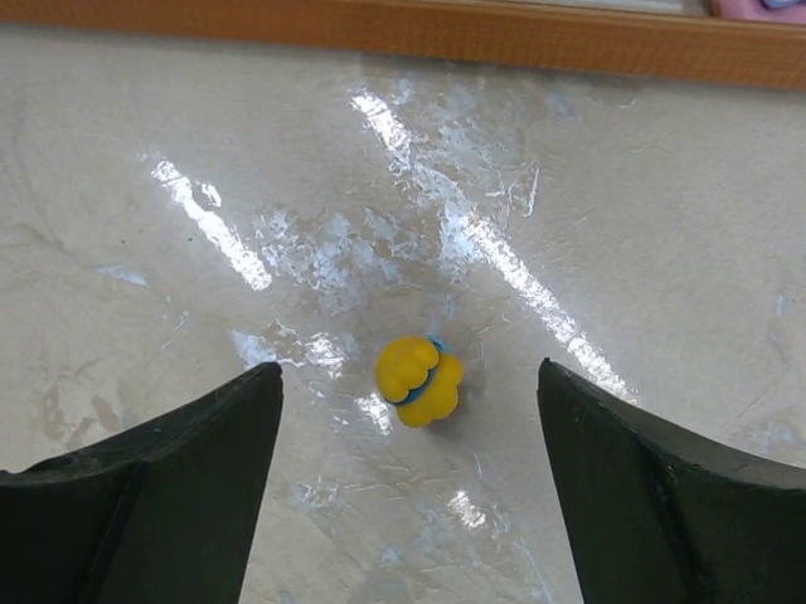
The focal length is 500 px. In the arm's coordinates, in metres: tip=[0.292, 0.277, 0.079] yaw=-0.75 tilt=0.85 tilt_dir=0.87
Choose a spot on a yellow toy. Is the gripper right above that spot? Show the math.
Yellow toy: at (418, 376)
Spot straight below the gripper: (411, 361)
Offset right in the image: about 0.003 m
Offset up in the image: about -0.006 m
Image right, in the arm's axes = (cos(yaw), sin(yaw)) = (cos(-0.75), sin(-0.75)) = (0.732, -0.682)
Image up, in the arm's axes = (-sin(yaw), cos(yaw)) = (0.682, 0.732)
Move = offset right * image right + offset up * image up = 0.003 * (0.732, -0.682) + (-0.006) * (0.682, 0.732) = (-0.002, -0.006) m
Goal = tip + move = (0.292, 0.277) + (-0.002, -0.006) = (0.290, 0.271) m
Length of the move = sqrt((-0.002)^2 + (-0.006)^2) = 0.006 m
Lined up (within 0.02 m)? 0.006 < 0.02, so yes
